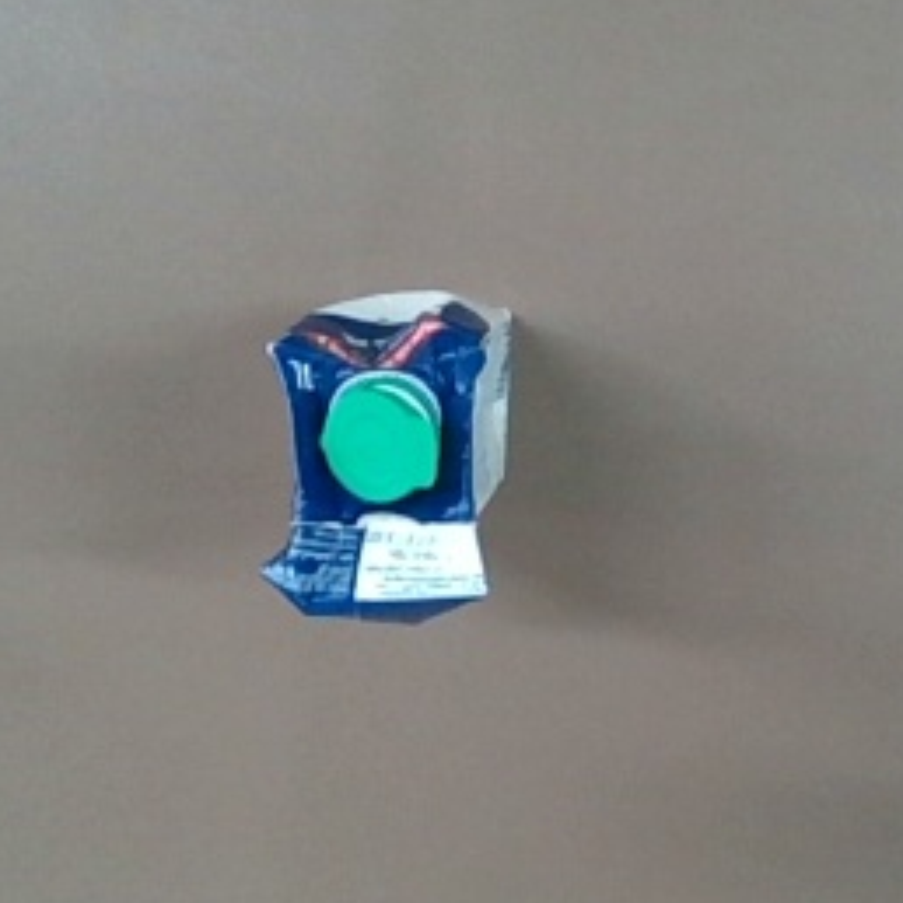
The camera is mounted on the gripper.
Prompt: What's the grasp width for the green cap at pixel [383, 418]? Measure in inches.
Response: 1.2 inches.

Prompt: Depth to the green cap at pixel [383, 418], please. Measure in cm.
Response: 34.9 centimetres.

